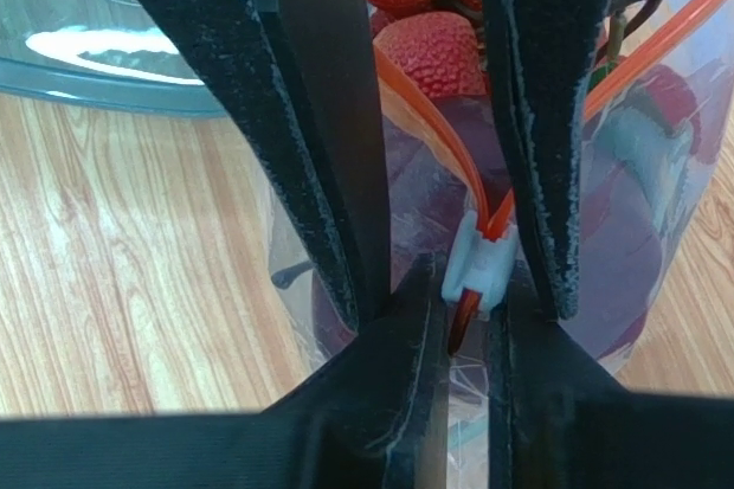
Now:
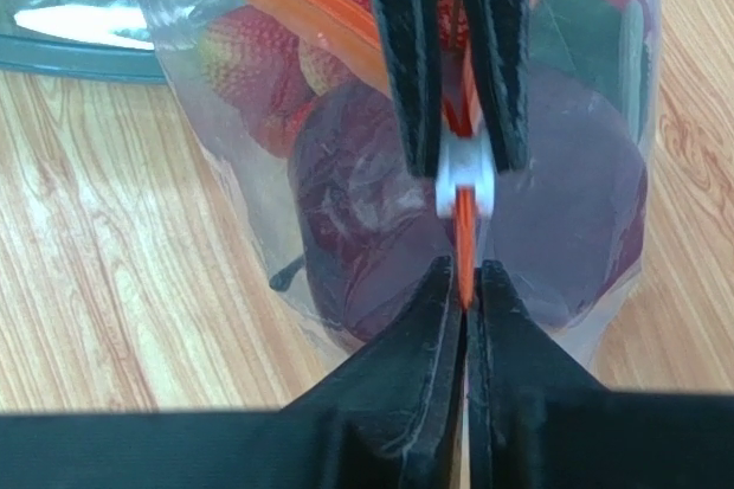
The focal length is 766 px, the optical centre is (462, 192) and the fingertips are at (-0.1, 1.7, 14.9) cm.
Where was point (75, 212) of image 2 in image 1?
[94, 238]
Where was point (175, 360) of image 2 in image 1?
[185, 390]
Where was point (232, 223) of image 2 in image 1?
[248, 255]
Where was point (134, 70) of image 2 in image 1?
[161, 103]
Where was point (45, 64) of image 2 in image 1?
[74, 94]
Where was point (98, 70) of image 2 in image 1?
[126, 102]
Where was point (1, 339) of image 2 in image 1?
[15, 362]
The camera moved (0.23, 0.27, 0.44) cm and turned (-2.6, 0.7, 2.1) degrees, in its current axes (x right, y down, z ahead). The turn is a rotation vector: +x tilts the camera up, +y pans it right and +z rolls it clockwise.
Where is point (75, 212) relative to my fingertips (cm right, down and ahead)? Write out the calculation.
In image 1: (94, 238)
Lens distortion: small
Corrected for the turn = (94, 238) rotated by (2.6, -0.7, -2.1) degrees = (85, 217)
Disparity in x = 85 - 75 = 10 px
Pixels from centre = 85 - 462 = -377 px
Depth = (focal length * move right - pixels from centre * move ahead) / disparity = (766 * 0.23 - (-377) * 0.44) / 10 = (176.18 - (-165.88)) / 10 = 342.06 / 10 = 34.2 cm
Right of the camera = (x - centre x) * depth / focal length = (75 - 462) * 34.2 / 766 = -17.3 cm
Down from the camera = (y - centre y) * depth / focal length = (212 - 192) * 34.2 / 766 = 0.9 cm
Offset = (right, down, depth) - fingertips = (-17.3, 0.9, 34.2) - (-0.1, 1.7, 14.9) = (-17.2, -0.8, 19.3) cm
Between the fingers? no
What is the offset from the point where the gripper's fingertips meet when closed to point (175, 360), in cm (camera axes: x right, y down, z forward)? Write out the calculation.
In image 1: (185, 390)
Lens distortion: small
Corrected for the turn = (185, 390) rotated by (2.6, -0.7, -2.1) degrees = (184, 364)
Disparity in x = 184 - 175 = 9 px, too small to triangulate
Estimated depth ≈ 33.6 cm
Right of the camera = (x - centre x) * depth / focal length = (175 - 462) * 33.6 / 766 = -12.6 cm
Down from the camera = (y - centre y) * depth / focal length = (360 - 192) * 33.6 / 766 = 7.4 cm
Offset = (right, down, depth) - fingertips = (-12.6, 7.4, 33.6) - (-0.1, 1.7, 14.9) = (-12.5, 5.7, 18.7) cm
Between the fingers? no
